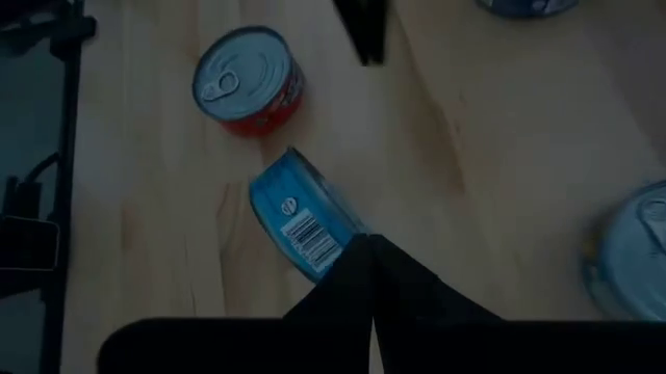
The distance between the lens and the red tin seen at (250,77) is 26.1 cm.
Looking through the camera, pixel (233,83) is about 26.4 cm away.
Measured from the camera, pixel (42,217) is 29.4 cm away.
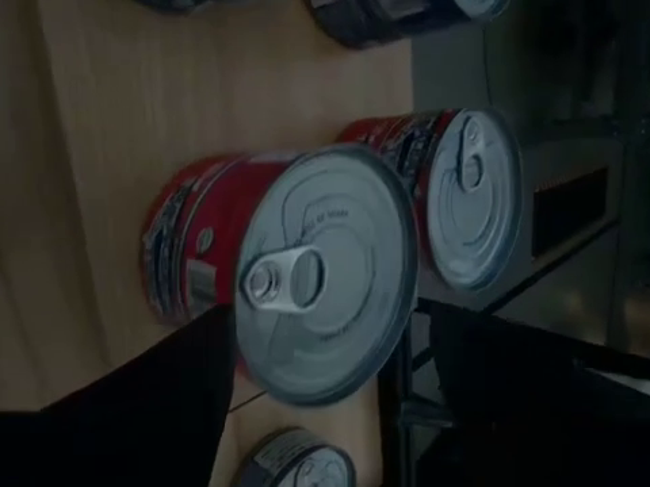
The distance between the lens and the red tin seen at (322,276) is 14.0 cm.
Looking through the camera, pixel (481,94) is about 212.4 cm away.
Measured from the camera, pixel (299,54) is 20.4 cm away.
